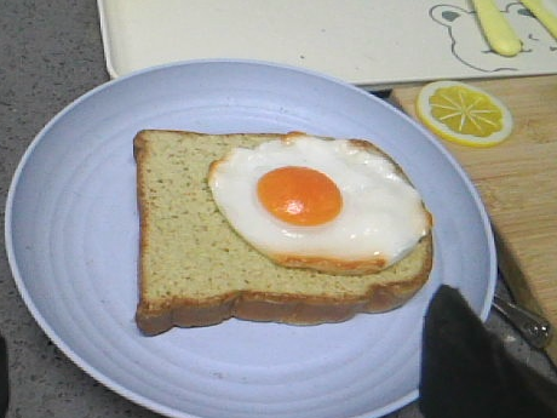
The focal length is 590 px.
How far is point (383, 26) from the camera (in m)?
0.45
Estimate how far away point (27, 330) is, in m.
0.26
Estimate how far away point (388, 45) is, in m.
0.43
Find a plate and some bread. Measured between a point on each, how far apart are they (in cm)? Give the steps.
Plate: at (233, 377), depth ≈ 24.6 cm
Bread: at (200, 275), depth ≈ 25.5 cm
Offset in the image plane ≈ 4.4 cm
Depth offset = 25.5 − 24.6 = 0.9 cm
Distance = √(offset in the image plane² + depth offset²) = √(4.4² + 0.9²) = 4.5 cm
